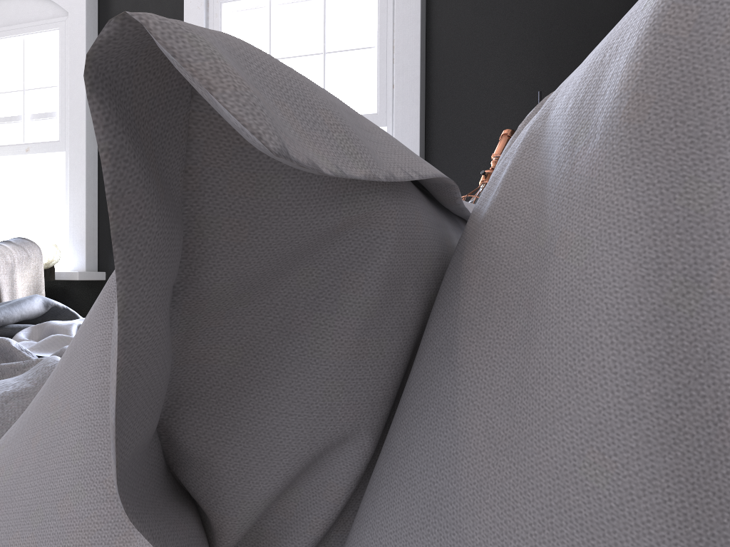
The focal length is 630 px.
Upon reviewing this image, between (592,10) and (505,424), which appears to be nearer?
(505,424)

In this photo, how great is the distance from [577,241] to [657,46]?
0.26 ft

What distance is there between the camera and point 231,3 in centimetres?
468

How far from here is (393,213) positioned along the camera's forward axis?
0.32 m

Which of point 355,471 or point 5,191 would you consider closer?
point 355,471

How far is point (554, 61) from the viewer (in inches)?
157

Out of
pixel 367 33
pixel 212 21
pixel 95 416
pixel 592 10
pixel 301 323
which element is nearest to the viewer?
pixel 301 323

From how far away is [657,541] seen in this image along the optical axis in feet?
0.71

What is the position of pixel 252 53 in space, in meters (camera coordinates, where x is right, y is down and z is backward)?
(-0.04, -0.08, -0.22)

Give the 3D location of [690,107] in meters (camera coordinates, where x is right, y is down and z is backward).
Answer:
(0.12, -0.06, -0.23)

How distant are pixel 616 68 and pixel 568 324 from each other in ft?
0.36

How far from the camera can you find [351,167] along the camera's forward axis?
24cm

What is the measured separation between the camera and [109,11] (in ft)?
17.0

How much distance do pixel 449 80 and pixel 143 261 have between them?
4.28 m

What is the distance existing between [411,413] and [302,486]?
0.29ft

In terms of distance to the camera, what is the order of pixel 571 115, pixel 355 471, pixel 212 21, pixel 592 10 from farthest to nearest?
pixel 212 21, pixel 592 10, pixel 355 471, pixel 571 115

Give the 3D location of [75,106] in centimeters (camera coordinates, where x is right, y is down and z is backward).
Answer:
(-235, -146, -512)

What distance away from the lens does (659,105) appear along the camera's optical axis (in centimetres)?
24

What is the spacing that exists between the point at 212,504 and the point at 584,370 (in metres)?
0.21

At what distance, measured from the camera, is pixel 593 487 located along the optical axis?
0.76 feet

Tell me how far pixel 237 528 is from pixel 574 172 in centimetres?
25

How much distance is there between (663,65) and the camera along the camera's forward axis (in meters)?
0.24

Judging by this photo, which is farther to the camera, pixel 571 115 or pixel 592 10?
pixel 592 10
